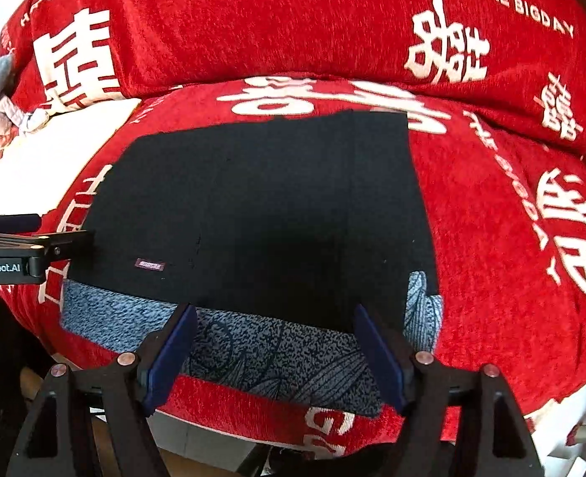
[request] From this vantage point, how far off is the spot at (264, 205)?
[reply] ~15.2 centimeters.
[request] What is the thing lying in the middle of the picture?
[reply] It is a folded piece of black fabric with a patterned blue-grey band along its lower edge.
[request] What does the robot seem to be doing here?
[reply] It seems to be folding or handling a piece of fabric laid out on a covered surface.
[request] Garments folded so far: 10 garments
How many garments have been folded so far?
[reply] 10 garments
[request] camera to pixel (278, 405) distance pls
[reply] ~15.9 centimeters.
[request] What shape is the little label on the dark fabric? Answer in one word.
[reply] Rectangular
[request] How much further away from here is the spot at (301, 29) than pixel (431, 423)?
[reply] ~28.1 centimeters.
